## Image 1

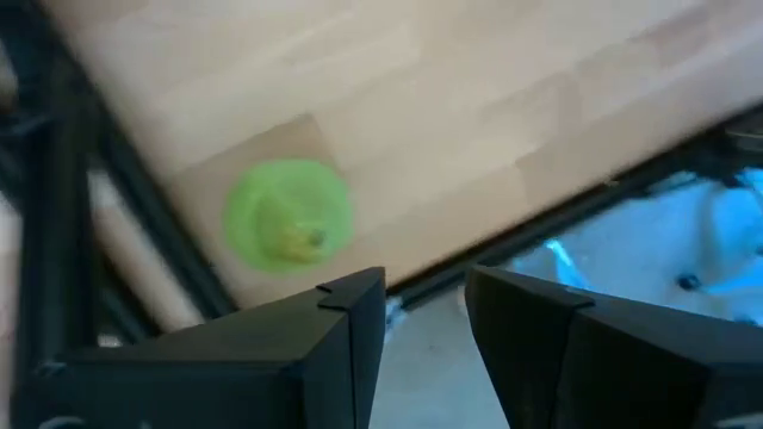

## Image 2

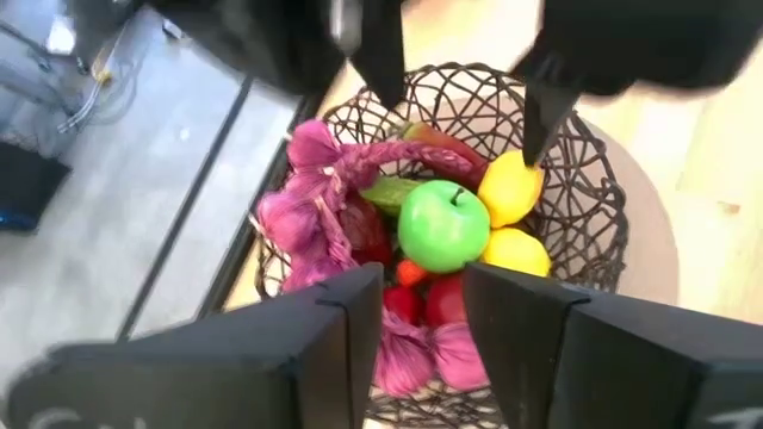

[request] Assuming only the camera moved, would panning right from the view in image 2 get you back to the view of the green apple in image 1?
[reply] Yes.
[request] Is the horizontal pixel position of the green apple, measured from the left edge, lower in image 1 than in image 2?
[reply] Yes.
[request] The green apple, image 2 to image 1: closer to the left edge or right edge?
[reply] Left edge.
